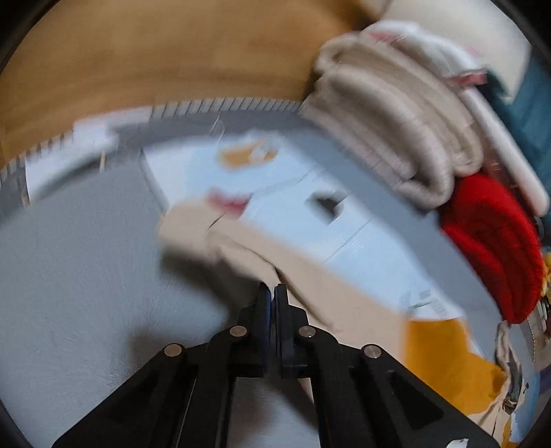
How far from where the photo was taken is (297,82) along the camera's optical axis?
0.60 metres

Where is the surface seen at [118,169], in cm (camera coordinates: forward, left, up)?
(23.3, 22.3, 9.1)

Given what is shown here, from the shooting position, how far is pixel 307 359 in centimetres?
6.7

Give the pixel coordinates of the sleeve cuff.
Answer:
(240, 251)

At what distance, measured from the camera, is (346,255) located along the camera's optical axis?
0.29 metres

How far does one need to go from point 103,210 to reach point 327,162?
44.5 cm

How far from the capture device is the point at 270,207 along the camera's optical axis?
0.30 metres

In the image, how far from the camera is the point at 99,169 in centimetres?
22.0

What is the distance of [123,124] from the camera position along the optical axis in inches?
11.94

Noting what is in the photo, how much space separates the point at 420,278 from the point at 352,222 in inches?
6.80

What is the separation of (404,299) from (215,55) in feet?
2.18

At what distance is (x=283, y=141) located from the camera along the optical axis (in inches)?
17.91

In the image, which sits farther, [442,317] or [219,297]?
[442,317]

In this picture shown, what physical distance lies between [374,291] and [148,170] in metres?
0.36

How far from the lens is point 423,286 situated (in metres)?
0.31

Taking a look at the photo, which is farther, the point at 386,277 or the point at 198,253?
the point at 386,277

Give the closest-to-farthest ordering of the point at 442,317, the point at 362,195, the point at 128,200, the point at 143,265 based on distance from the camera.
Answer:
the point at 143,265 < the point at 128,200 < the point at 442,317 < the point at 362,195

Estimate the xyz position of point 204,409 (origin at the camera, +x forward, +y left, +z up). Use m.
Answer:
(0.040, 0.019, -0.047)
